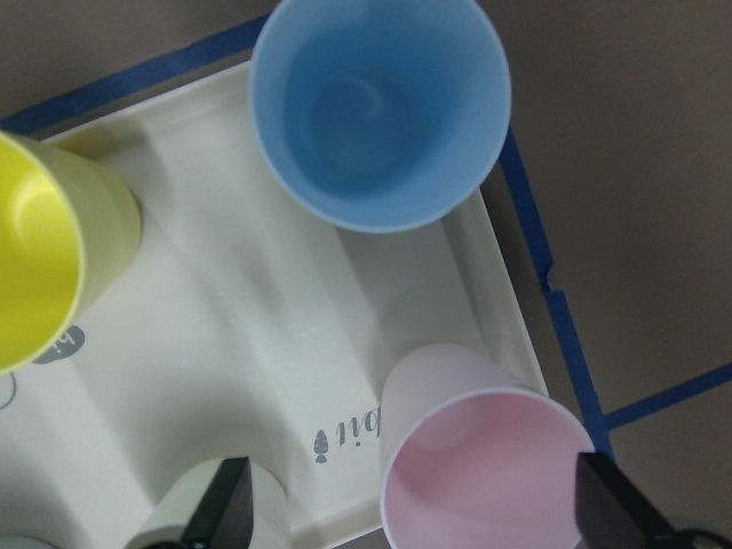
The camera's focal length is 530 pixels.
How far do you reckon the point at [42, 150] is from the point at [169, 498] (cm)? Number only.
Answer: 15.0
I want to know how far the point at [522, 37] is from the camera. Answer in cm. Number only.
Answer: 23.6
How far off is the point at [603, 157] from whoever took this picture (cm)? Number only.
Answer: 25.1
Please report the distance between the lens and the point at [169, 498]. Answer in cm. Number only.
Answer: 22.8
